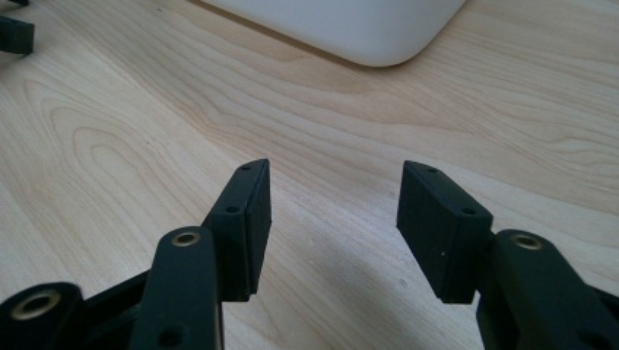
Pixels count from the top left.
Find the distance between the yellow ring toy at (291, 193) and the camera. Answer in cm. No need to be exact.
I don't see the yellow ring toy anywhere in the frame.
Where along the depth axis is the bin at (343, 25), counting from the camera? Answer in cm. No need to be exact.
17 centimetres
